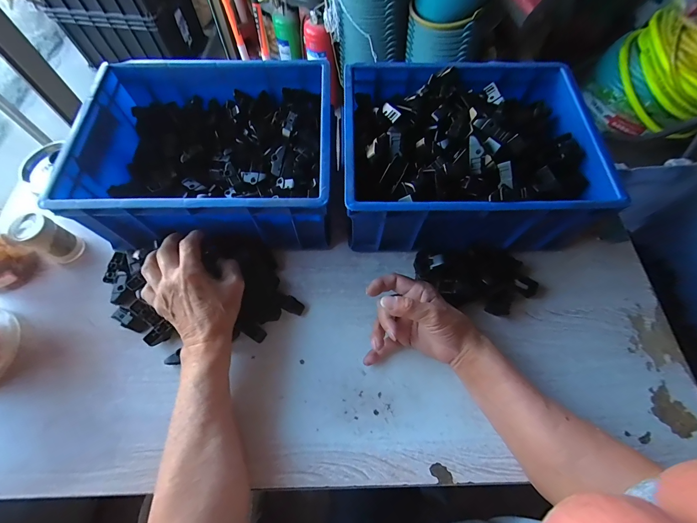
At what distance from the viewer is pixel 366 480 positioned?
361 mm

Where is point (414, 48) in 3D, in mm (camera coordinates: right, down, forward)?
(259, -832, 1221)

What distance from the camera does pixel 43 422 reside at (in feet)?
1.250

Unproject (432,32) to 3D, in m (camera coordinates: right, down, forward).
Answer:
(0.301, -0.825, 1.125)

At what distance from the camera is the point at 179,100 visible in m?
0.513

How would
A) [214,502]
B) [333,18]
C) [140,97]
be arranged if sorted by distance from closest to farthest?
[214,502] < [140,97] < [333,18]

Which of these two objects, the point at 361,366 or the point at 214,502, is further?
the point at 361,366

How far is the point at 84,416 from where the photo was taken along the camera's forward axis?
38.4 cm

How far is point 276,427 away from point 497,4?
154.3 cm

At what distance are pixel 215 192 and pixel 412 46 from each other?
3.779 ft

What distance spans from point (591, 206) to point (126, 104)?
2.226ft

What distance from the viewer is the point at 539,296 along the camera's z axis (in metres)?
0.451

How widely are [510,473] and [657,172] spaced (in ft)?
2.279

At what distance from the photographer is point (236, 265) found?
1.322 ft

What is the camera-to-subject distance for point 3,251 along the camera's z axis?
437 mm

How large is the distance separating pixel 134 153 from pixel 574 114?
656mm

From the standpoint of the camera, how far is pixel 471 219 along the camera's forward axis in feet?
1.234

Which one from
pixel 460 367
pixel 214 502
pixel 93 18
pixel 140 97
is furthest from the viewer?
pixel 93 18

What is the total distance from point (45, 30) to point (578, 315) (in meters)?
2.931

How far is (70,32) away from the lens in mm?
1550

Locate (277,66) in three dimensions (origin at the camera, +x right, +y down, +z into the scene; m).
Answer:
(-0.108, -0.295, 0.471)

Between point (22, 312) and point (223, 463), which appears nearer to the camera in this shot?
point (223, 463)

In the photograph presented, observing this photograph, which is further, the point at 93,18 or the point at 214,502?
the point at 93,18
